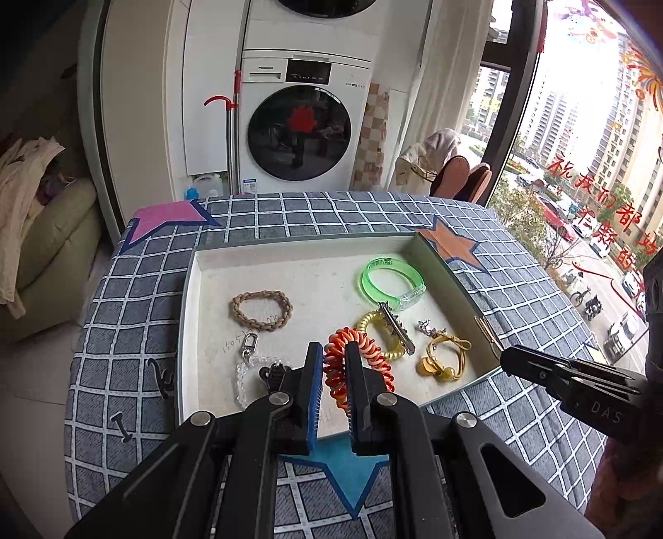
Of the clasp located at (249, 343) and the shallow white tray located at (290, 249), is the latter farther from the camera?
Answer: Yes.
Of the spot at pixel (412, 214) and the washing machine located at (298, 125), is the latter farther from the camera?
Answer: Yes.
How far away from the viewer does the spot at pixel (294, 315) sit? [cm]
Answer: Roughly 24.8cm.
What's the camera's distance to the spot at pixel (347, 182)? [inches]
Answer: Estimated at 52.2in.
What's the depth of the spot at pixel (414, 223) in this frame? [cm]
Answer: 42.2cm or so.
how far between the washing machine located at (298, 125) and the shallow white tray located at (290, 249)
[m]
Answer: The distance is about 0.993m.
